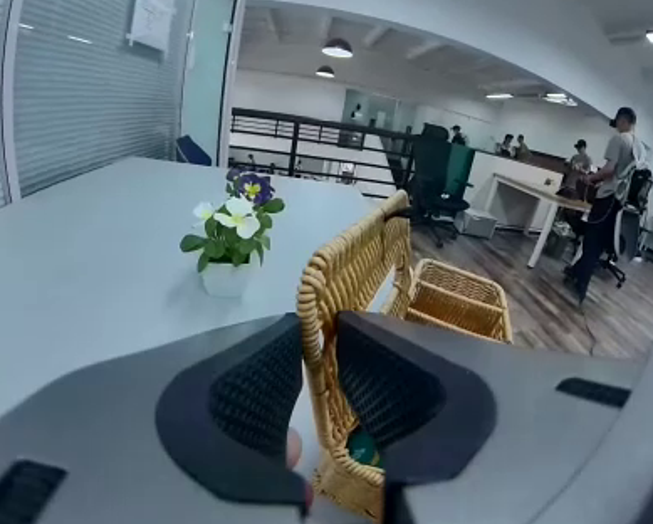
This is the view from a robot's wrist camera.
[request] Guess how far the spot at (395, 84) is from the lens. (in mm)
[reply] 3701
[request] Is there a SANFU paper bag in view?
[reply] no
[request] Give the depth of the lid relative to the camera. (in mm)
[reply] 132
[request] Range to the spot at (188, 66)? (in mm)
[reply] 1078
